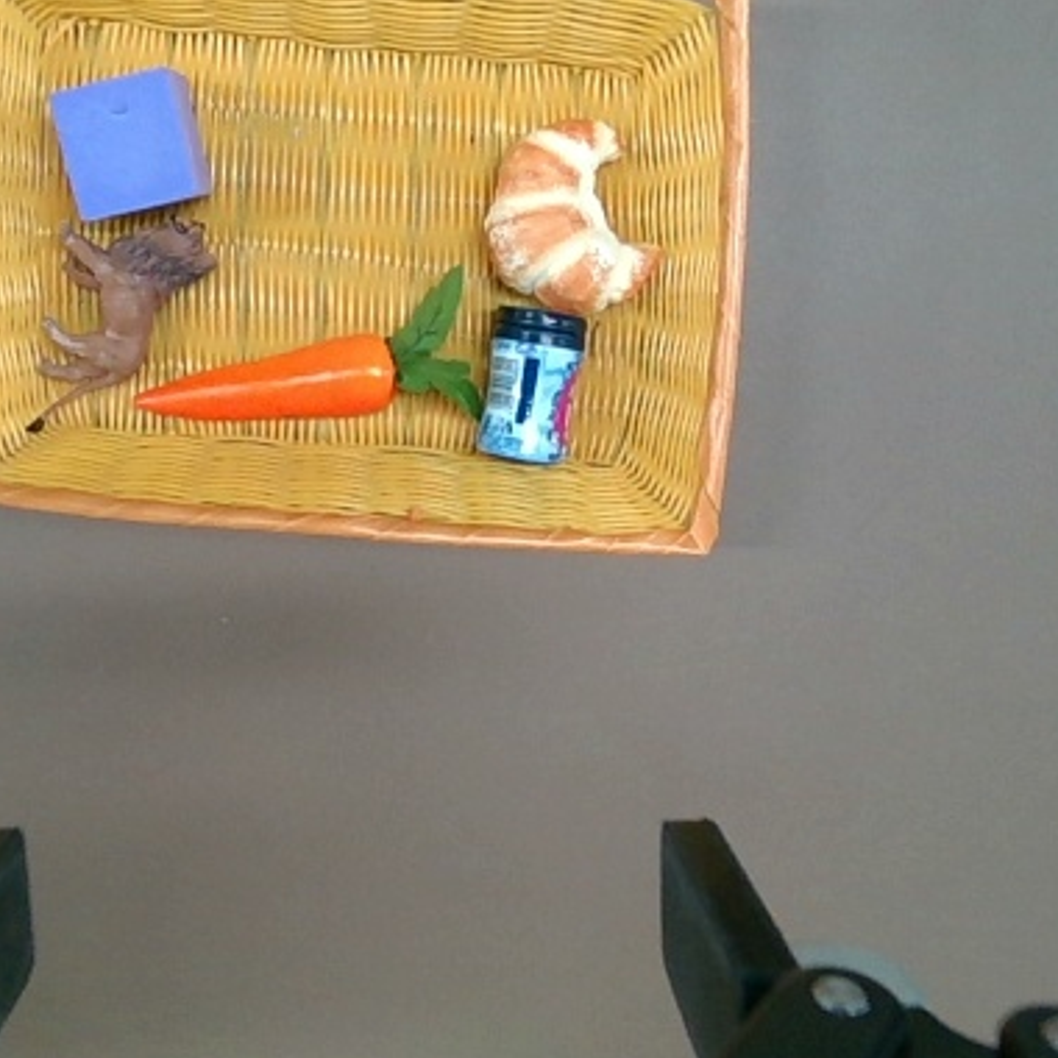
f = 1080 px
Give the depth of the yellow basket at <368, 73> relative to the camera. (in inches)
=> 22.7in
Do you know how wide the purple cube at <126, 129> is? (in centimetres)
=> 6.5cm
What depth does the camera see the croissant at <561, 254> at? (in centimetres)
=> 54.9cm
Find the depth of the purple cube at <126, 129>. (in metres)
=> 0.522m
